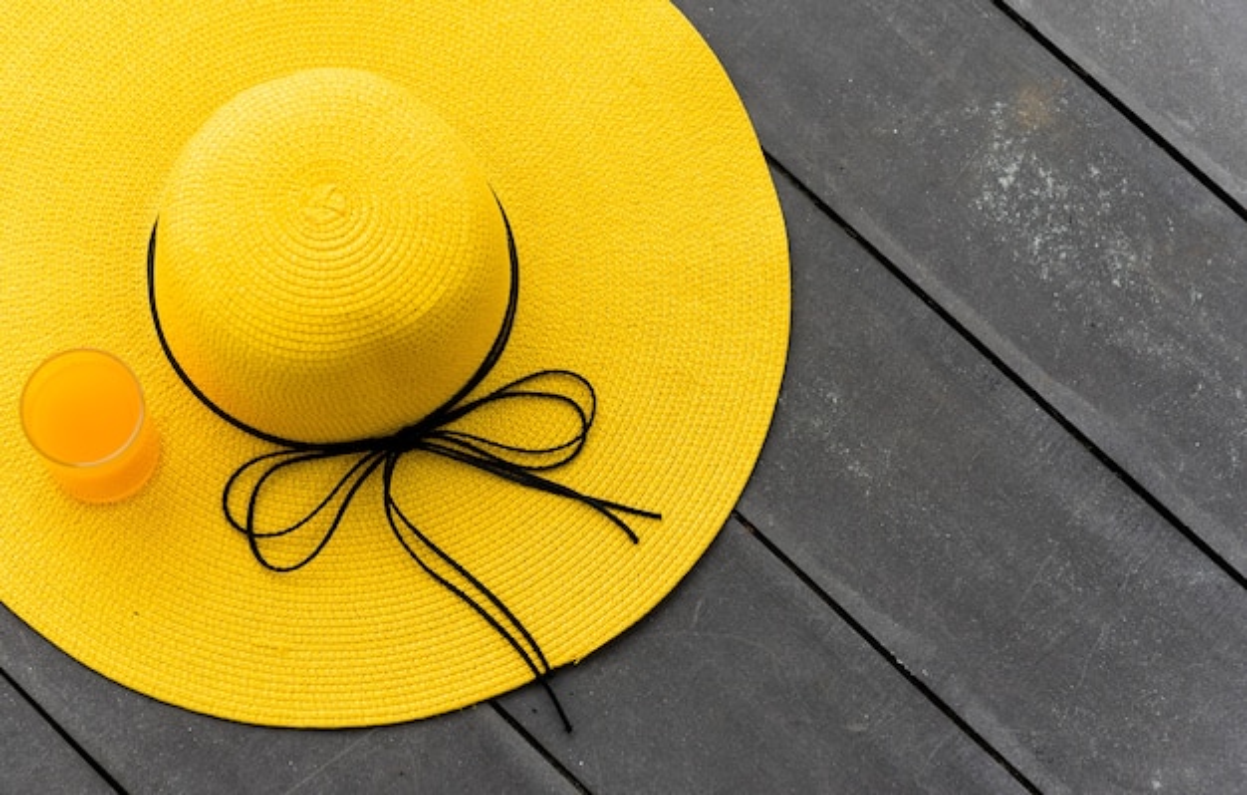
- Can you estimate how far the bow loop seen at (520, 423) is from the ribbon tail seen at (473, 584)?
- roughly 92 mm
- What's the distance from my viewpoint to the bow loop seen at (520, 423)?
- roughly 1134 mm
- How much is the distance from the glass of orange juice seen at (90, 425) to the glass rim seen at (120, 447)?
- roughly 29 mm
